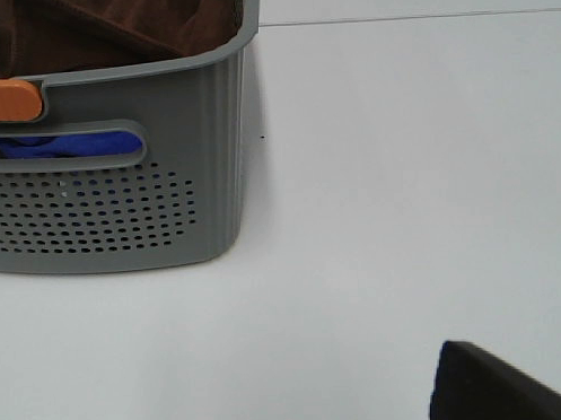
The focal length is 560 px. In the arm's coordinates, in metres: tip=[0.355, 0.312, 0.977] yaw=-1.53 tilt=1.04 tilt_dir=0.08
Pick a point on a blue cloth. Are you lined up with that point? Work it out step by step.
Blue cloth: at (116, 142)
Spot straight below the gripper: below the image
Error right in the image ≈ -0.066 m
Error up in the image ≈ 0.221 m
Image right, in the arm's axes = (cos(yaw), sin(yaw)) = (cos(-1.53), sin(-1.53)) = (0.041, -0.999)
Image up, in the arm's axes = (-sin(yaw), cos(yaw)) = (0.999, 0.041)
Move = error right · image right + error up · image up = -0.066 · (0.041, -0.999) + 0.221 · (0.999, 0.041) = (0.218, 0.075) m
New position = tip + move = (0.355, 0.312) + (0.218, 0.075) = (0.573, 0.387) m
Distance to move = √(0.218² + 0.075²) = 0.231 m
Lined up (within 0.02 m)? 0.231 ≥ 0.02, so no
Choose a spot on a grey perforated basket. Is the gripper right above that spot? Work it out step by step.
Grey perforated basket: at (154, 207)
Spot straight below the gripper: below the image
Error right in the image ≈ -0.048 m
Error up in the image ≈ 0.213 m
Image right, in the arm's axes = (cos(yaw), sin(yaw)) = (cos(-1.53), sin(-1.53)) = (0.041, -0.999)
Image up, in the arm's axes = (-sin(yaw), cos(yaw)) = (0.999, 0.041)
Move = error right · image right + error up · image up = -0.048 · (0.041, -0.999) + 0.213 · (0.999, 0.041) = (0.211, 0.057) m
New position = tip + move = (0.355, 0.312) + (0.211, 0.057) = (0.566, 0.369) m
Distance to move = √(0.211² + 0.057²) = 0.219 m
Lined up (within 0.02 m)? 0.219 ≥ 0.02, so no
